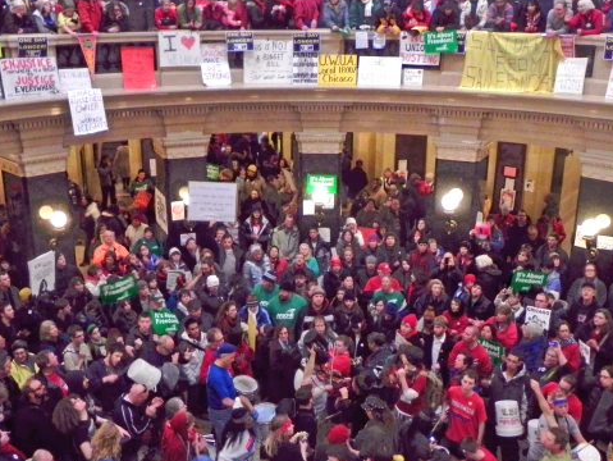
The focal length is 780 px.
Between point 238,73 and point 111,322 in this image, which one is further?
point 238,73

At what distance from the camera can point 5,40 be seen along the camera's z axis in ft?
43.4

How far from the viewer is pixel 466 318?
1076cm

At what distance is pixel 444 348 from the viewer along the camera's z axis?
10323mm

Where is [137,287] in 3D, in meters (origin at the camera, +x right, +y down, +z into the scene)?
(-2.64, 0.89, 12.16)

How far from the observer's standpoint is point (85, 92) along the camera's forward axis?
14.3 metres

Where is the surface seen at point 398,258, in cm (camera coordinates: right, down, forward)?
(162, 49, 1374)

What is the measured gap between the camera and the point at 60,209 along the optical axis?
14.8 metres

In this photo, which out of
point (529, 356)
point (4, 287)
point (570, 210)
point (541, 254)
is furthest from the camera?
point (570, 210)

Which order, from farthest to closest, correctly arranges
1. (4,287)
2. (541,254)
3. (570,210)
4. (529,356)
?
(570,210), (541,254), (4,287), (529,356)

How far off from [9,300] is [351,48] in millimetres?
8280

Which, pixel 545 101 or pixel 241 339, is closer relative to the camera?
pixel 241 339

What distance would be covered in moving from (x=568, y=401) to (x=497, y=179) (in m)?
13.0

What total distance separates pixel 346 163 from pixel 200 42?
7.69 metres

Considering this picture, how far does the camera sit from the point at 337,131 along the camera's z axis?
54.5 ft

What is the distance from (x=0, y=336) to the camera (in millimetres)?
9698

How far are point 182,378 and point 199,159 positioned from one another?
25.0ft

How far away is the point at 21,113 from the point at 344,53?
6.31m

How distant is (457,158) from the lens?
16.1m

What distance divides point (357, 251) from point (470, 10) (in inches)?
213

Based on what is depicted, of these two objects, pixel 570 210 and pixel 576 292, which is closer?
pixel 576 292

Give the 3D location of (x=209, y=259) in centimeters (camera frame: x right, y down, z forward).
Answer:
(-155, 46, 1241)

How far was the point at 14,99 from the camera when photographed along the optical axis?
13.5 m
